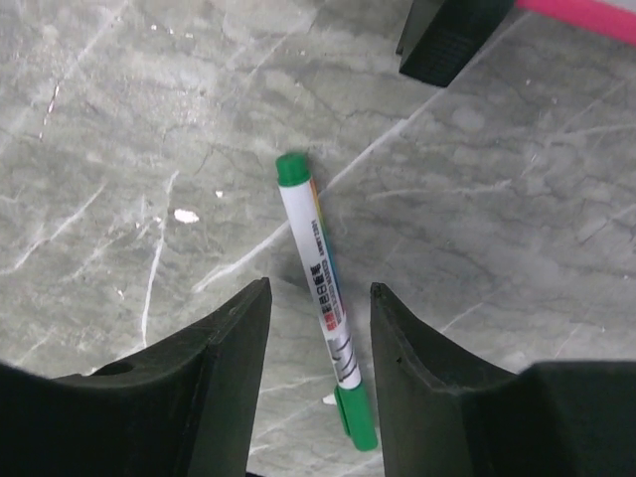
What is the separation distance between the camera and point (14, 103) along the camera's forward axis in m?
0.134

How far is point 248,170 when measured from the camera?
0.463 feet

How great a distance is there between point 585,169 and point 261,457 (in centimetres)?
19.7

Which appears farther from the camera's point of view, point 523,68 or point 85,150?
point 85,150

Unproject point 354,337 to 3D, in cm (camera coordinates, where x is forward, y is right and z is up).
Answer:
(17.6, 1.5, -4.0)

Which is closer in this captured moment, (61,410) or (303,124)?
(61,410)

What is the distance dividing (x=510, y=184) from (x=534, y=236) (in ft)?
0.075

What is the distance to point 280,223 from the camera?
15.1cm

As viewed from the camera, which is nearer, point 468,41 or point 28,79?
point 468,41

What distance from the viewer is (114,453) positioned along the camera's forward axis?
2.08 inches

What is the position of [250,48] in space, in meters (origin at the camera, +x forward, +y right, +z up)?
(0.122, -0.019, 0.054)

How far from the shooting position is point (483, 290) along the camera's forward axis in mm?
161

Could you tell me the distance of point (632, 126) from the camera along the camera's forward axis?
12.7cm

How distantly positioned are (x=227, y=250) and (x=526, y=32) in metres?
0.117

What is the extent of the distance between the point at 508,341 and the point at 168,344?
5.38 inches

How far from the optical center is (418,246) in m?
0.152

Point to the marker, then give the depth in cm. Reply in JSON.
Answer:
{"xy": [316, 238], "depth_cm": 14.5}

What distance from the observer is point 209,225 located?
0.152 meters
